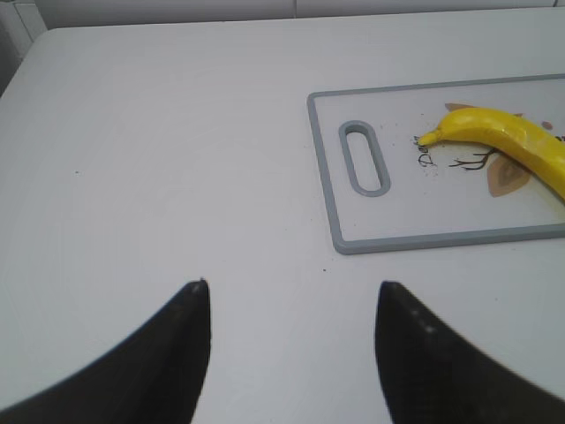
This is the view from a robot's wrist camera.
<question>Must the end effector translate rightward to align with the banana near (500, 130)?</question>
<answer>yes</answer>
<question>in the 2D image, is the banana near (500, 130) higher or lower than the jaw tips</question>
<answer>The banana near (500, 130) is higher in the 2D image.</answer>
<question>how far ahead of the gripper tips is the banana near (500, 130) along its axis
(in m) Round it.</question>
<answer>Estimated 0.33 m.</answer>
